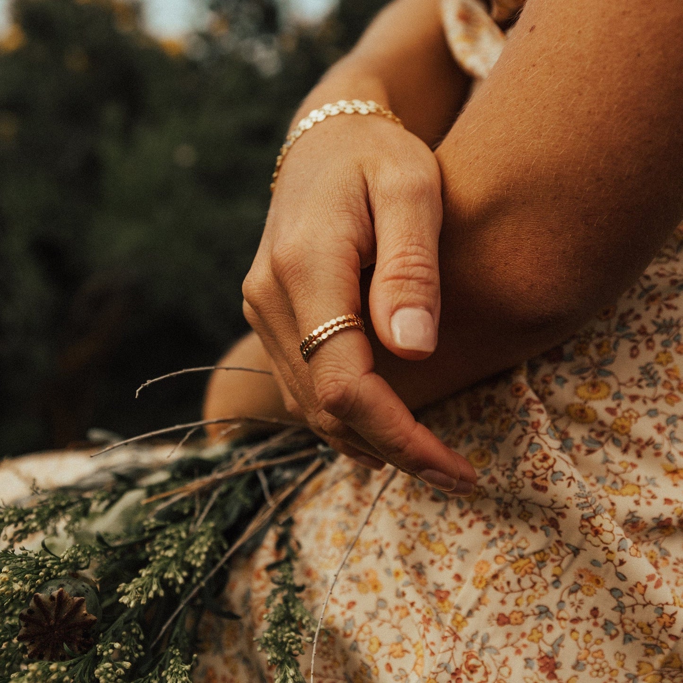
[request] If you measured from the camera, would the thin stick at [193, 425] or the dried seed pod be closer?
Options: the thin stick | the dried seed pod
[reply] the dried seed pod
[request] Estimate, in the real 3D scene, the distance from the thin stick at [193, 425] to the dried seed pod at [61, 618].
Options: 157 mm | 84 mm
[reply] 84 mm
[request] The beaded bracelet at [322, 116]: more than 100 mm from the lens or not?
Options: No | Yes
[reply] Yes
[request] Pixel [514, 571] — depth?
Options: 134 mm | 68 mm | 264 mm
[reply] 264 mm
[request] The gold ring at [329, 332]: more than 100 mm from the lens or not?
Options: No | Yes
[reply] Yes
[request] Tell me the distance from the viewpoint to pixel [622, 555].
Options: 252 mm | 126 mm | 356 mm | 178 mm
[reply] 252 mm
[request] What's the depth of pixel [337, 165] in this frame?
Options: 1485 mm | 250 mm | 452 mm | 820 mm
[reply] 250 mm
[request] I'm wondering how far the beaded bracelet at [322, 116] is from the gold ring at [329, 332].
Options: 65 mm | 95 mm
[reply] 95 mm
